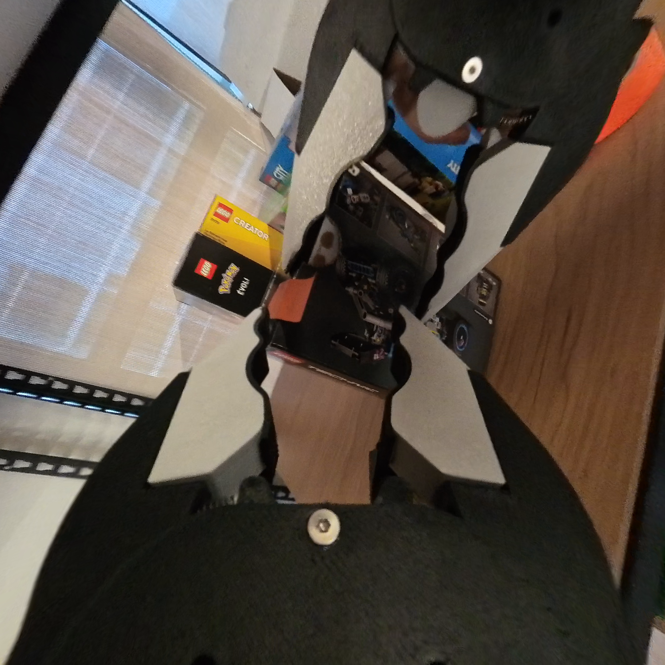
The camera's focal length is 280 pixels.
The distance from the buggy at (352, 287) to the orange square sticker at (289, 300) is 4.3cm.
The depth of the buggy at (352, 287) is 17.8cm.
Comparing how far the small black cardboard box at (223, 277) and the blue cardboard box at (277, 169) are from the camera, the farther is the blue cardboard box.
Given the orange square sticker at (289, 300) and the yellow cardboard box at (245, 227), the farther one from the lens is the yellow cardboard box.
In the comparison between the spot at (615, 485) and the spot at (263, 123), the closer to the camera is the spot at (615, 485).
Measured point to point, the black perforated metal rail at (72, 392) and the small black cardboard box at (223, 277) are 39.2cm apart.
